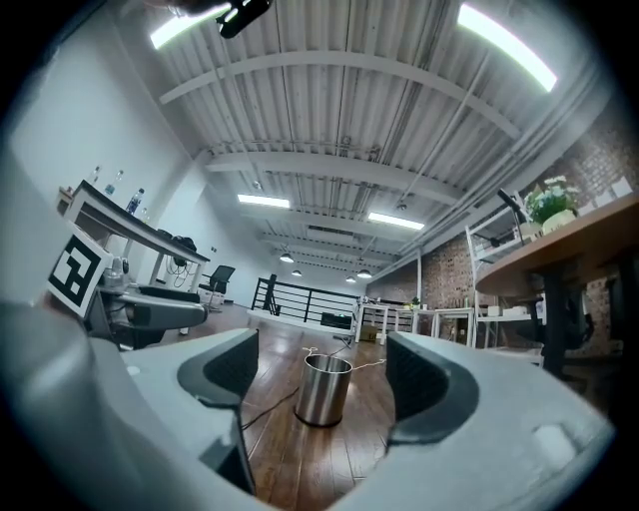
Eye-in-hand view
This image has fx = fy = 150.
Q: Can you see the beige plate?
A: no
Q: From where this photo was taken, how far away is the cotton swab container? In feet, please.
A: I don't see the cotton swab container anywhere in the frame.
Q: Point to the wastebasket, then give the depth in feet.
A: (323, 391), 1.7 ft
